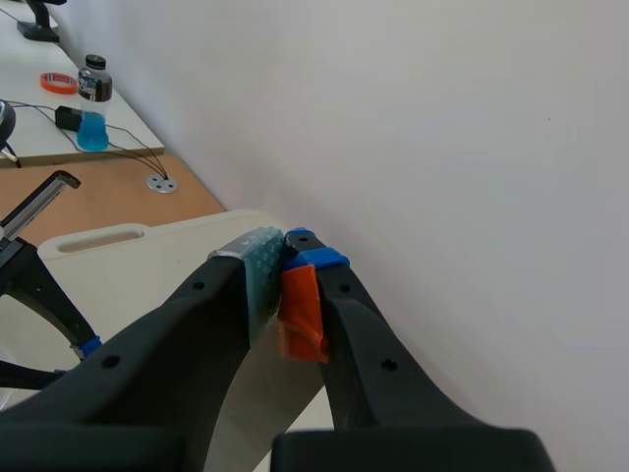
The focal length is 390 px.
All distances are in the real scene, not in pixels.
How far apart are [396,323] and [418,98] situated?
15.37 inches

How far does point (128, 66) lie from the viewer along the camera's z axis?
113.2cm

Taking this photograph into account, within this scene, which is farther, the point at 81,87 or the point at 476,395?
the point at 81,87

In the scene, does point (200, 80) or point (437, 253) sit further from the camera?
point (200, 80)

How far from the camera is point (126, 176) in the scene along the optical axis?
3.044 feet

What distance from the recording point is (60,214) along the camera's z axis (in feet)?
2.54

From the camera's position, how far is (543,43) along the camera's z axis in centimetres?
46.3

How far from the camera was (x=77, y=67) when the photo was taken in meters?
1.27

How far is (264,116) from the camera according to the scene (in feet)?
2.65

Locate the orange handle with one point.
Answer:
[300,315]

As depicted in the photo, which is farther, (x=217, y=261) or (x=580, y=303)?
(x=580, y=303)

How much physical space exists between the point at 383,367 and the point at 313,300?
36mm

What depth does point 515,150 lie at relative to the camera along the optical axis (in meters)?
0.51

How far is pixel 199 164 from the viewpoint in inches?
39.64

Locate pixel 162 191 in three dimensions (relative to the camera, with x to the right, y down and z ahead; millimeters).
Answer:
(-386, -104, 937)

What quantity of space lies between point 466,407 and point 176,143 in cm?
93.7

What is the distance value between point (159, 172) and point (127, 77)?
1.307ft

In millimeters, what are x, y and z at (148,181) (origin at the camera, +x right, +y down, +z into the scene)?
(-424, -129, 945)
